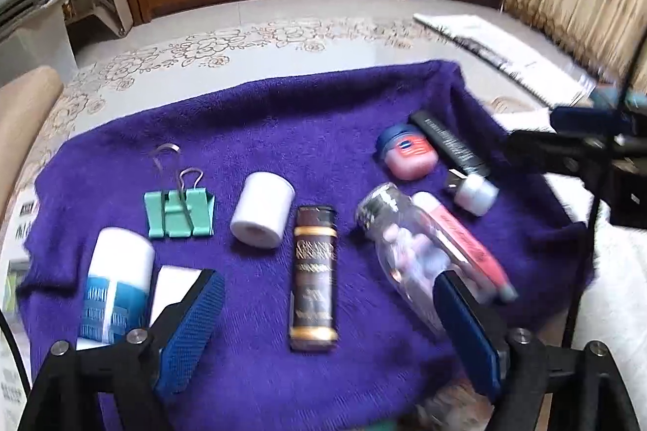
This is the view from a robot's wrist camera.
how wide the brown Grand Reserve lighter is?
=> 0.022 m
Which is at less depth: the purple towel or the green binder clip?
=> the purple towel
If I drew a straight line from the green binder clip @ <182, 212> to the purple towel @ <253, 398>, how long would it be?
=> 0.109 m
